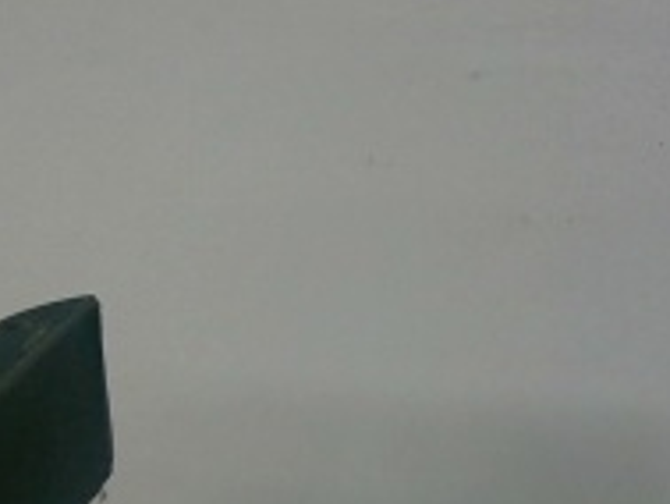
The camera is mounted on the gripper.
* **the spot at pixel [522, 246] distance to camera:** 8 in.
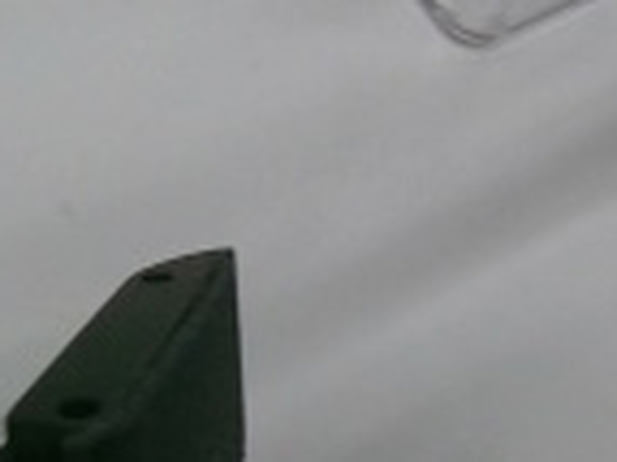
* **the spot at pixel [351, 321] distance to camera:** 7 in.
